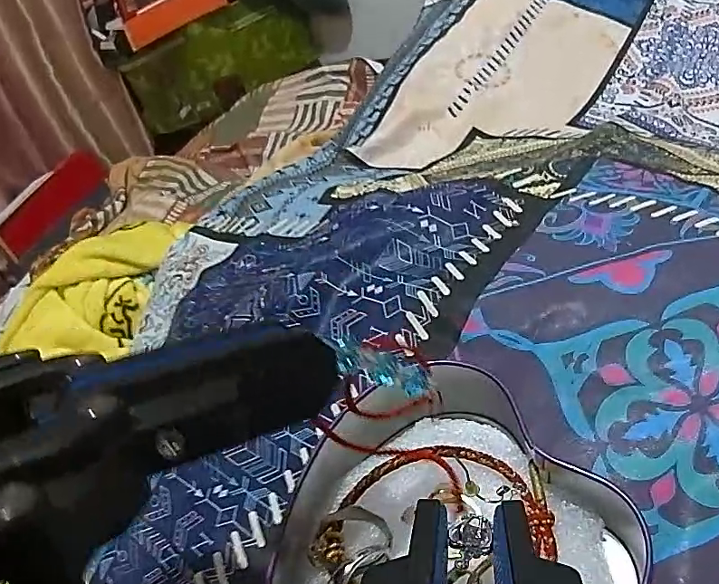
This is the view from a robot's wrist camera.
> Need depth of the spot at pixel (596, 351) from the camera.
Around 181 mm.
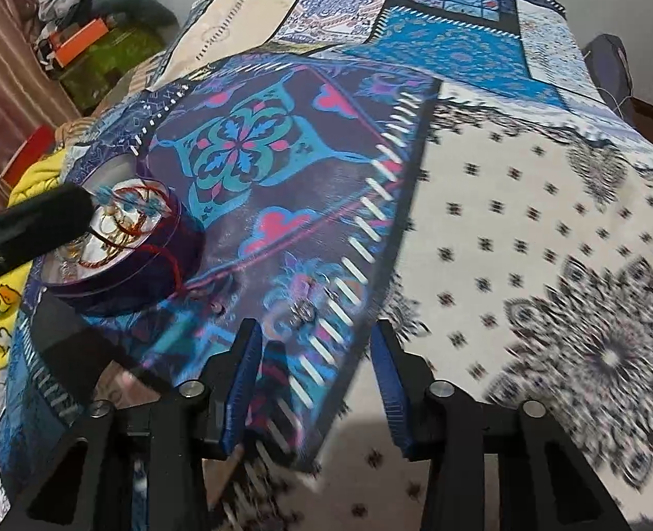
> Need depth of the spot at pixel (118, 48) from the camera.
Around 1015 mm.
